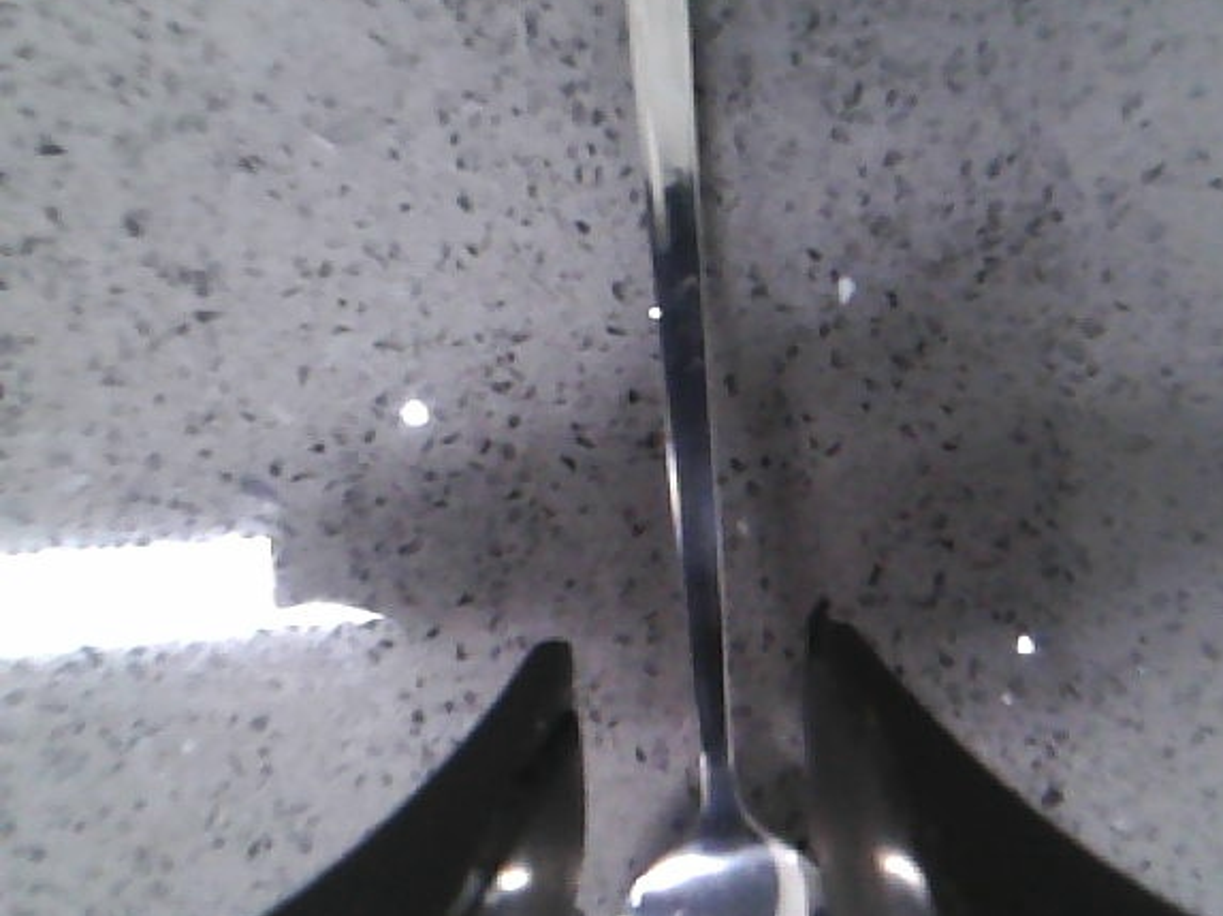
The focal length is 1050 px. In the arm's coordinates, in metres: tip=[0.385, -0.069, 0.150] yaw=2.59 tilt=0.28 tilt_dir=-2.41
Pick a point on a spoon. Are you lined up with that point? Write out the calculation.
Spoon: at (688, 472)
Spot straight below the gripper: (679, 619)
Gap right in the image ≈ 0.002 m
Gap up in the image ≈ 0.021 m
Image right, in the arm's axes = (cos(yaw), sin(yaw)) = (cos(2.59), sin(2.59)) = (-0.852, 0.524)
Image up, in the arm's axes = (-sin(yaw), cos(yaw)) = (-0.524, -0.852)
Move = gap right × image right + gap up × image up = 0.002 × (-0.852, 0.524) + 0.021 × (-0.524, -0.852) = (-0.013, -0.017) m
Target = tip + move = (0.385, -0.069) + (-0.013, -0.017) = (0.372, -0.086) m
Distance to move = √((-0.013)² + (-0.017)²) = 0.021 m
Lined up (within 0.02 m)? 0.021 ≥ 0.02, so no
